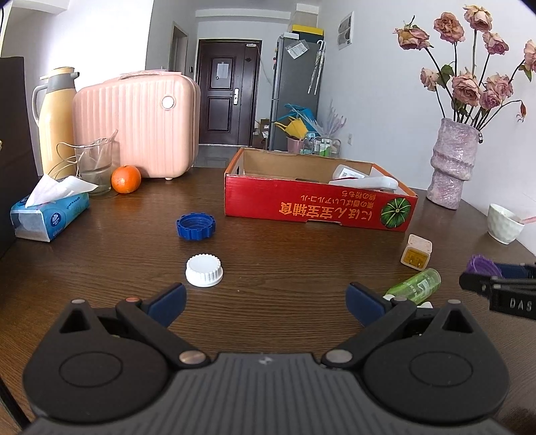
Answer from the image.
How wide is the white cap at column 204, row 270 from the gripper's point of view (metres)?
0.040 m.
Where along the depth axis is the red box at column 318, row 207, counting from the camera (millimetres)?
379 mm.
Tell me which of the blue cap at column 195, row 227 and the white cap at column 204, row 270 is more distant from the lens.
The blue cap.
